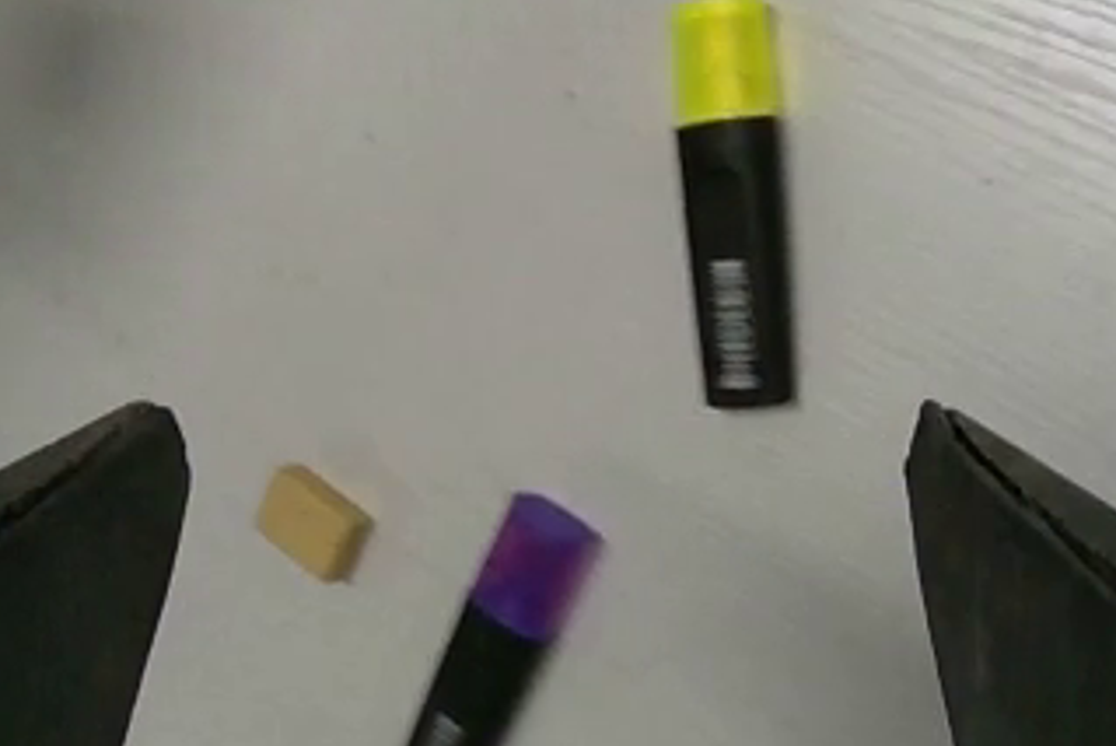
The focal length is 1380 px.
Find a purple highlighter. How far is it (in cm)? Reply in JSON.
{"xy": [544, 551], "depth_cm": 37.1}
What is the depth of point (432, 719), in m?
0.388
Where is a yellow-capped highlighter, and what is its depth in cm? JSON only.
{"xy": [722, 36], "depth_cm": 34.7}
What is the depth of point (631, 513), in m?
0.373
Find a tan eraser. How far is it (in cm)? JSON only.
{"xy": [309, 523], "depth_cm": 41.1}
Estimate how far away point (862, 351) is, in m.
0.343
